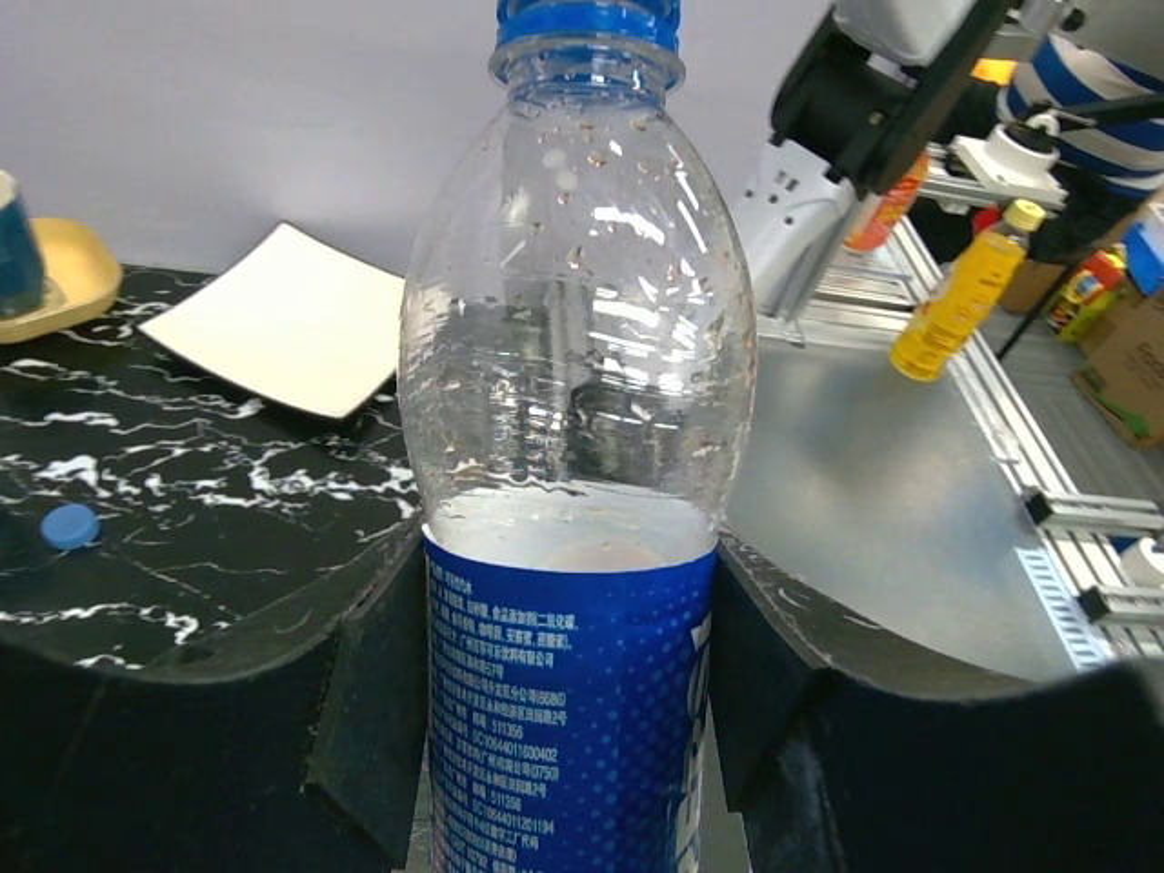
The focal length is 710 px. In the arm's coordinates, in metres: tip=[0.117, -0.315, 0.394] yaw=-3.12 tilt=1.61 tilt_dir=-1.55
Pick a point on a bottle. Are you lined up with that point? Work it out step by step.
Bottle: at (579, 322)
Going straight down, the gripper lands at: (575, 535)
Offset right in the image ≈ -0.010 m
Offset up in the image ≈ -0.012 m, after correcting for the viewing angle (in raw pixels, the point is above the landing spot)
Image right, in the arm's axes = (cos(yaw), sin(yaw)) = (cos(-3.12), sin(-3.12)) = (-1.000, -0.022)
Image up, in the arm's axes = (-sin(yaw), cos(yaw)) = (0.022, -1.000)
Move = offset right × image right + offset up × image up = -0.010 × (-1.000, -0.022) + (-0.012) × (0.022, -1.000) = (0.010, 0.012) m
New position = tip + move = (0.117, -0.315) + (0.010, 0.012) = (0.127, -0.303) m
Distance to move = √(0.010² + 0.012²) = 0.016 m
Lined up (within 0.02 m)? 0.016 < 0.02, so yes
